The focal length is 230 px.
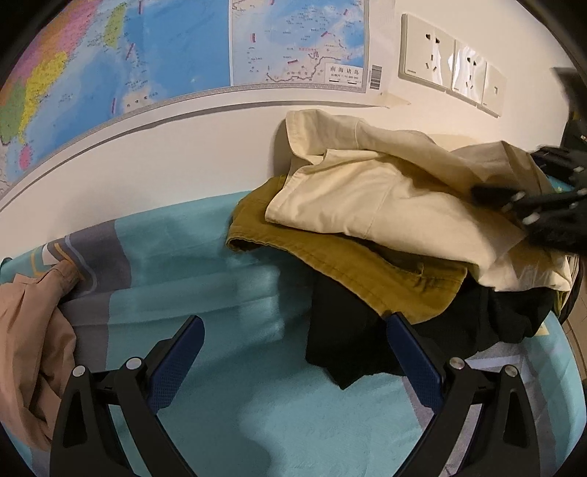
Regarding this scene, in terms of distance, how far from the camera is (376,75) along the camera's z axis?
0.573 ft

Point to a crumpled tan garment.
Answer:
(25,330)

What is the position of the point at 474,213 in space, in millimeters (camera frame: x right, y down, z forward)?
(124, -29, 120)

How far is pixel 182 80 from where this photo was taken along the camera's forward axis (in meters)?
0.15

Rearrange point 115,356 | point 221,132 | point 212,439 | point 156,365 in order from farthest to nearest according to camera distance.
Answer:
point 221,132, point 115,356, point 212,439, point 156,365

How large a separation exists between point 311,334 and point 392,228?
8.1 cm

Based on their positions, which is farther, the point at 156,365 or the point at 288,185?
the point at 288,185

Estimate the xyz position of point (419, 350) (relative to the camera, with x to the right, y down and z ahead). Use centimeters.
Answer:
(5.0, 3.8, 7.6)

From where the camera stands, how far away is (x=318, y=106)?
0.20 metres

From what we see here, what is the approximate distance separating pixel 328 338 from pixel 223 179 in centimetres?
20.0

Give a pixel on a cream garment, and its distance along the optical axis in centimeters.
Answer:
(367,198), 14.0 centimeters

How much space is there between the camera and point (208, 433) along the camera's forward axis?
4.39 inches

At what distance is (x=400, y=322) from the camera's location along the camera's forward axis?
0.317 ft

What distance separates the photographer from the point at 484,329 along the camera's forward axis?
13.4 cm

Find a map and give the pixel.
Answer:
(183,48)

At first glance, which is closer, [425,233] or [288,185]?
[425,233]

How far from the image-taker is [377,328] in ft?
0.39

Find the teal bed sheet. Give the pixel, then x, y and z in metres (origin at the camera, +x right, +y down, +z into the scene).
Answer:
(220, 403), at (-0.051, 0.102, 0.128)

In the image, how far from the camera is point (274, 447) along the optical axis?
10.9cm

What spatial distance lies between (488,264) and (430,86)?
21.8 centimetres

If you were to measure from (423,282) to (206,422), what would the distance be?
0.17 meters
